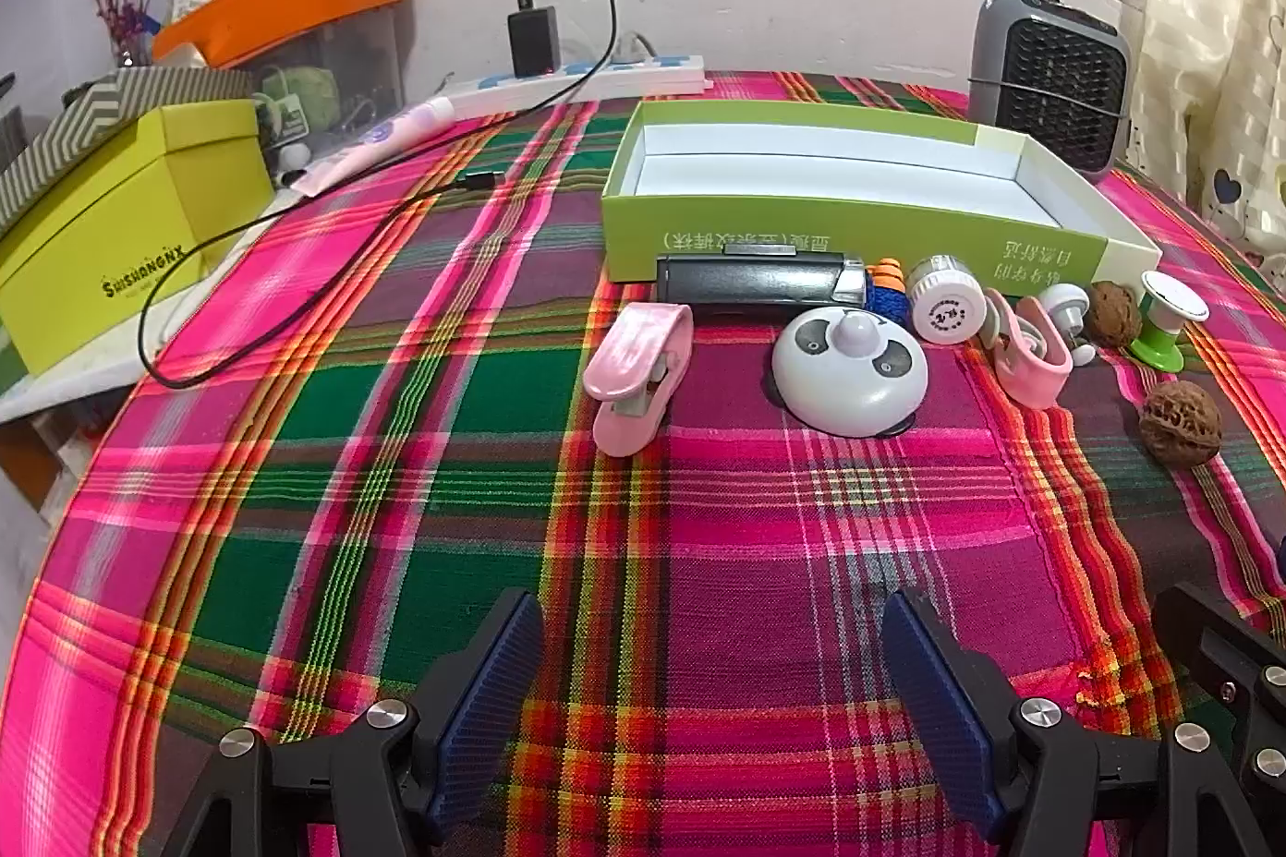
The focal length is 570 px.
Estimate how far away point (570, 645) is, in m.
0.115
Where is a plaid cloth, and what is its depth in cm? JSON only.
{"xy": [715, 825], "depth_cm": 9.0}
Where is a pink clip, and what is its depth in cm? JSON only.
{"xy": [638, 362], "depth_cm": 14.1}
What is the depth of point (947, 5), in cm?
47.3
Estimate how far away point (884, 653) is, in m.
0.111
